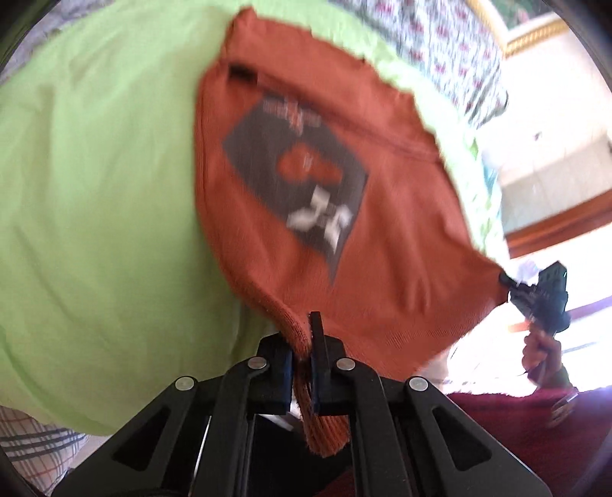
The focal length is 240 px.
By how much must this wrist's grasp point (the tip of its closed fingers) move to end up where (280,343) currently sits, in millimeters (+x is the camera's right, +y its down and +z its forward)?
(-8, -2, -46)

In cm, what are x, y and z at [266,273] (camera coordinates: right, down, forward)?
(-1.9, 0.9, 12.6)

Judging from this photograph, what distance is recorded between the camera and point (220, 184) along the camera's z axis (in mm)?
137

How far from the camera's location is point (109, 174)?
0.112 meters

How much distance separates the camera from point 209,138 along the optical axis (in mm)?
157

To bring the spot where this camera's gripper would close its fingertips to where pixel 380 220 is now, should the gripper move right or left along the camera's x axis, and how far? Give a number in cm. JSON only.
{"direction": "right", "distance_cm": 7.4}

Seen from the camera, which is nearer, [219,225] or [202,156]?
[219,225]

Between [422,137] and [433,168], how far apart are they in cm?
7.9

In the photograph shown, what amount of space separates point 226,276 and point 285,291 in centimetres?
3.8

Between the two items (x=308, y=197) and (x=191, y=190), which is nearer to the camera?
(x=191, y=190)

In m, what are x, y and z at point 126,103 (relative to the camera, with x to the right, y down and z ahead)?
(-0.145, -0.126, 0.123)

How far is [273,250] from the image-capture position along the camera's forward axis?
0.458 feet

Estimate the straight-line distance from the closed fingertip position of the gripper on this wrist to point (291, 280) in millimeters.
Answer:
24

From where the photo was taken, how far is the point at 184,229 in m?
0.137

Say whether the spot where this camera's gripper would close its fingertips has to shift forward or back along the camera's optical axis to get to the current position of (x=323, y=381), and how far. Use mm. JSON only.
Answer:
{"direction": "back", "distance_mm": 66}

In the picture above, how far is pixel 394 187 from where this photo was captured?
0.816 ft

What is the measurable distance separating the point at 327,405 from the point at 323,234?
0.405ft

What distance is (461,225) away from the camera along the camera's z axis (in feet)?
1.115

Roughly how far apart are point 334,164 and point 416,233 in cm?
11.7

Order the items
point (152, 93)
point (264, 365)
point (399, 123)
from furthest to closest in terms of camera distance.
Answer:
point (399, 123)
point (152, 93)
point (264, 365)

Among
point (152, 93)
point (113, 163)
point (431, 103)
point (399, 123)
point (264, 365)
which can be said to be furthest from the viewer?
point (431, 103)

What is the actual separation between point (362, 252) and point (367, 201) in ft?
0.186

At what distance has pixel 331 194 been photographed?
18.6cm

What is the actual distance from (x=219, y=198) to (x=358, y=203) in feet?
0.406

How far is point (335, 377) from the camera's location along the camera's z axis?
0.067 metres

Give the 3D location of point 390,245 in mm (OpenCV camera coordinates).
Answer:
(81, -11, 205)

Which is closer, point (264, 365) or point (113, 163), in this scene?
point (264, 365)
